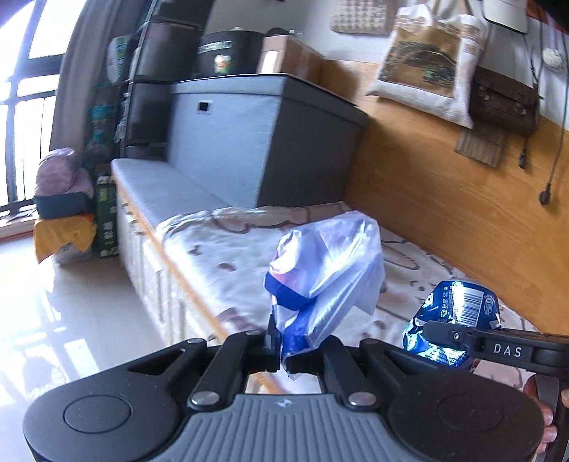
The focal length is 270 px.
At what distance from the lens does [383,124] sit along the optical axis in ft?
2.304

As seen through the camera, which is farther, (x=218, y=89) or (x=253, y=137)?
(x=218, y=89)

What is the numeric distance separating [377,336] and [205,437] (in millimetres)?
363

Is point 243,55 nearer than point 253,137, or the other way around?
point 253,137

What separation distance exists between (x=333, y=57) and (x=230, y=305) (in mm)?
954

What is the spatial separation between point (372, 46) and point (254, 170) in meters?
0.645

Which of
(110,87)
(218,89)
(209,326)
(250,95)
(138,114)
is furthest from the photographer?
(110,87)

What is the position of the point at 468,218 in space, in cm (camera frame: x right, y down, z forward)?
(49.9, -11.2, 59.0)

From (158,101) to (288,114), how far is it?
2.507 ft

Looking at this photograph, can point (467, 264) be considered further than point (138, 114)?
No

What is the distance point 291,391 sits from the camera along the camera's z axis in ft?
0.876

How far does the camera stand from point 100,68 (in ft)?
3.068

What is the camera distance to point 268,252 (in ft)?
1.663

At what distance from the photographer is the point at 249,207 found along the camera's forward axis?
64.4 cm

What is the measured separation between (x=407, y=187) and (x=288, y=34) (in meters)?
0.680

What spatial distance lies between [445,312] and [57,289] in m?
1.404

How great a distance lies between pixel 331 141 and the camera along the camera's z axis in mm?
681

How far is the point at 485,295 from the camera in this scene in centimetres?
18.0

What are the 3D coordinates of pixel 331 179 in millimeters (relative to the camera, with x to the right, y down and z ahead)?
(145, -245, 774)

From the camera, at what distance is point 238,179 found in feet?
2.157

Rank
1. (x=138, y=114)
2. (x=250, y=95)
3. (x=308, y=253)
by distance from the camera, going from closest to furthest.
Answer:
1. (x=308, y=253)
2. (x=250, y=95)
3. (x=138, y=114)

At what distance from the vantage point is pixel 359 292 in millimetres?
96

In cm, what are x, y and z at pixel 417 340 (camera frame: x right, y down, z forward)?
(12.4, 7.5, 21.8)
